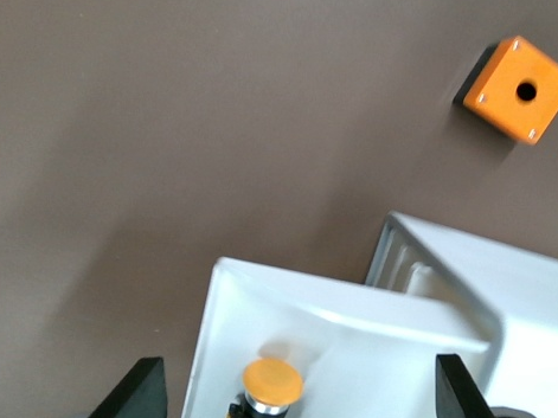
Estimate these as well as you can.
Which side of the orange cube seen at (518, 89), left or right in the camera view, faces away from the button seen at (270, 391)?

right

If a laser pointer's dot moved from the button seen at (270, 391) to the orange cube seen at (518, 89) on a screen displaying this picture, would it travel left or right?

right

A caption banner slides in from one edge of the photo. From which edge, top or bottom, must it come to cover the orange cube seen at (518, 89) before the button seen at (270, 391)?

top

